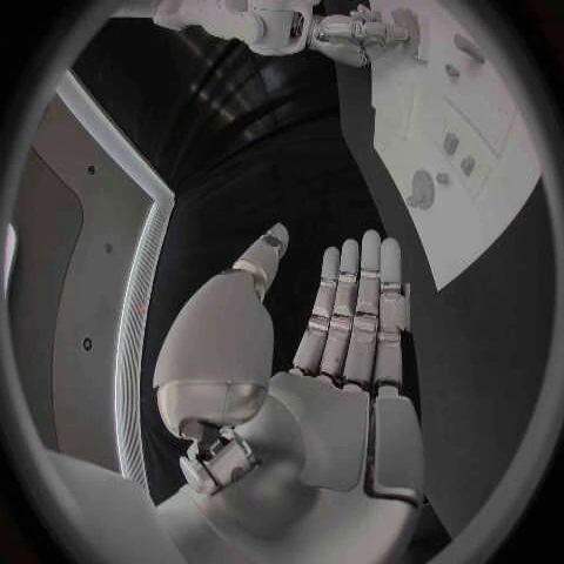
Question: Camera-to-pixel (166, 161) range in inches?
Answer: 40.2 inches

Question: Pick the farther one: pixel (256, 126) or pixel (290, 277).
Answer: Pixel (256, 126)

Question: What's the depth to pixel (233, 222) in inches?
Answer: 35.8 inches

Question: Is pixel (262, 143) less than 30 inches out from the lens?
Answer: No

